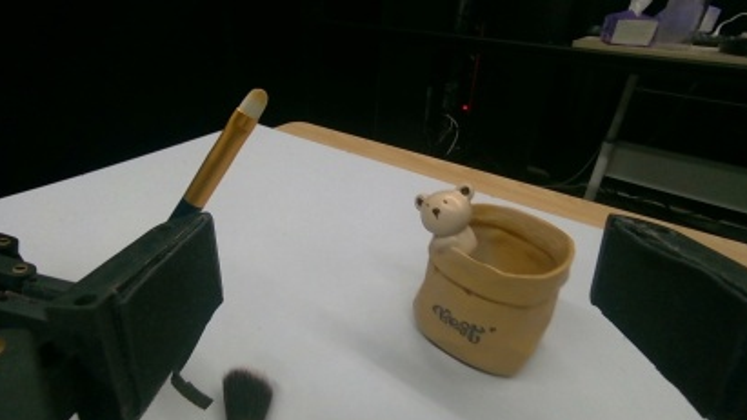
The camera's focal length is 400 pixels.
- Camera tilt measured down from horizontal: 30°
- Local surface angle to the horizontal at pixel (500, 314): 88°
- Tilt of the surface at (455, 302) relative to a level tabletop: 85°
